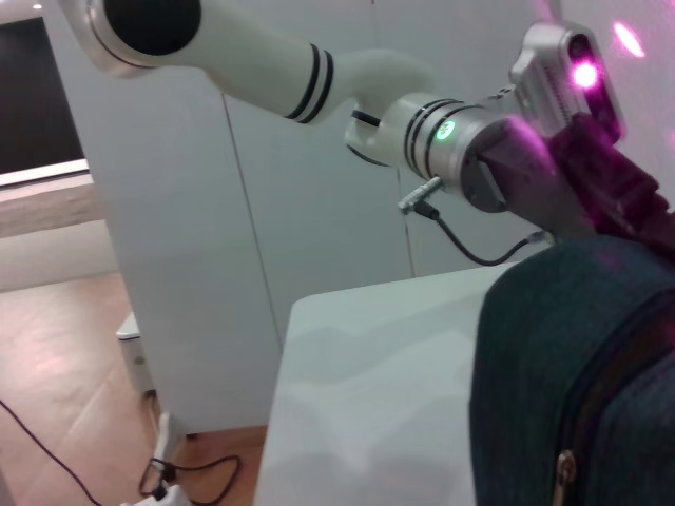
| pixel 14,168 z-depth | 17 ft |
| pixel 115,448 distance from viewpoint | 6 ft |
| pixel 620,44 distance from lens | 3 ft |
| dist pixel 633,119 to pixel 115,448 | 5 ft |
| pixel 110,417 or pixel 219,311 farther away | pixel 110,417 |
